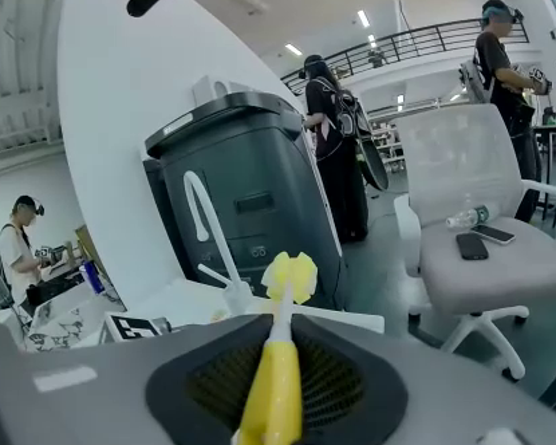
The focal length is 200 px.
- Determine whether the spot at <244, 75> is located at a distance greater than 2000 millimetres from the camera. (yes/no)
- yes
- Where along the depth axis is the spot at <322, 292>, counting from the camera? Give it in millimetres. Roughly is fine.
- 679 millimetres or so.
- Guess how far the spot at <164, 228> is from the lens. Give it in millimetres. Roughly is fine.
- Roughly 721 millimetres.
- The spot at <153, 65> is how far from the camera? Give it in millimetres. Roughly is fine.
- Its depth is about 1424 millimetres.
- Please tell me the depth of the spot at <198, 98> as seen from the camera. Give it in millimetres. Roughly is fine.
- The camera is 1824 millimetres from the spot at <198, 98>.
